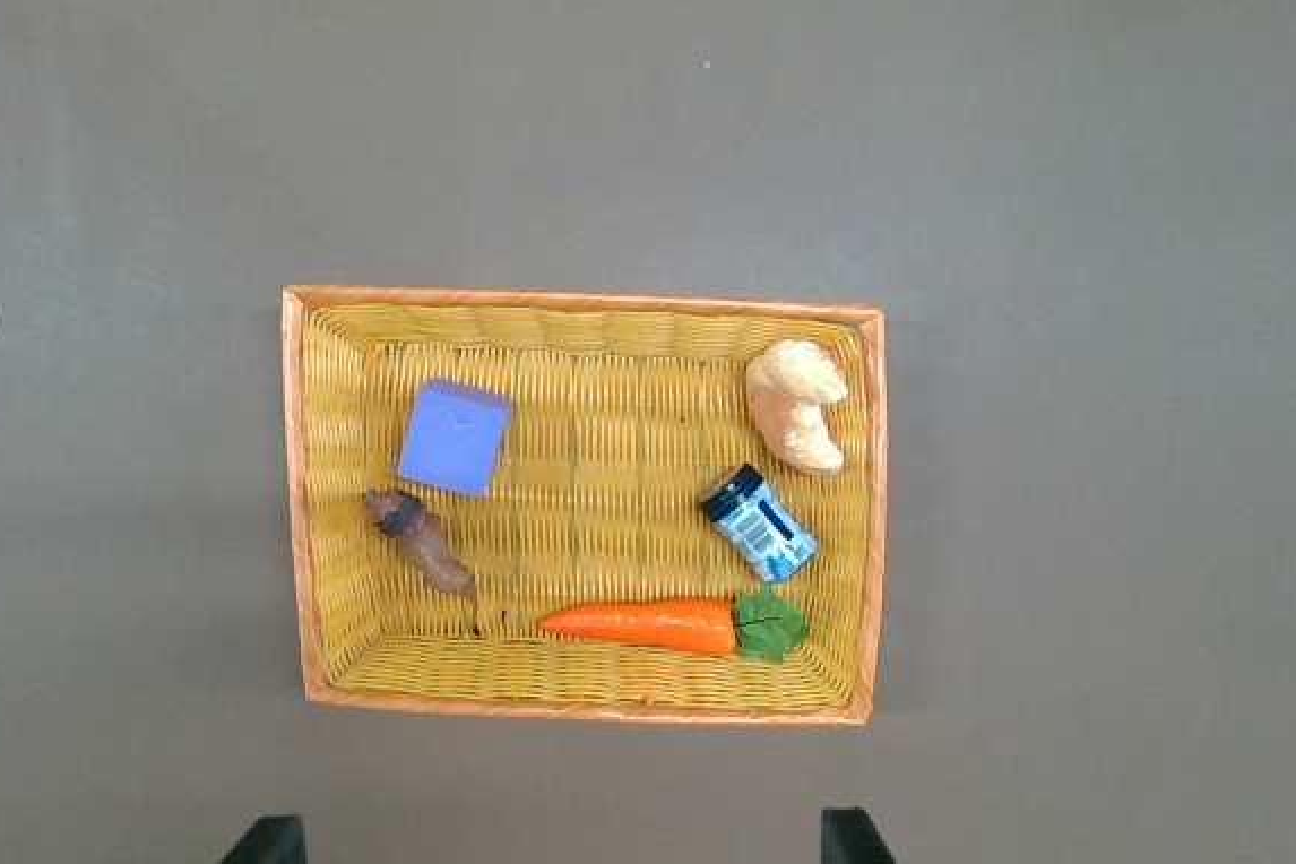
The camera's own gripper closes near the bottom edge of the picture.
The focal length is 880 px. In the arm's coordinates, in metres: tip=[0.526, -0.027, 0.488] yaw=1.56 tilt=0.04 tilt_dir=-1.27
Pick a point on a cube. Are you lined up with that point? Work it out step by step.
Cube: pixel (455, 424)
Spot straight below the gripper: (628, 503)
Error right in the picture ≈ -0.111 m
Error up in the picture ≈ 0.062 m
Picture right, in the arm's axes = (cos(yaw), sin(yaw)) = (cos(1.56), sin(1.56)) = (0.011, 1.000)
Picture up, in the arm's axes = (-sin(yaw), cos(yaw)) = (-1.000, 0.011)
Move = error right × picture right + error up × picture up = -0.111 × (0.011, 1.000) + 0.062 × (-1.000, 0.011) = (-0.063, -0.110) m
Goal = tip + move = (0.526, -0.027) + (-0.063, -0.110) = (0.463, -0.137) m
Distance to move = √((-0.063)² + (-0.110)²) = 0.127 m
Lined up (within 0.02 m)? 0.127 ≥ 0.02, so no
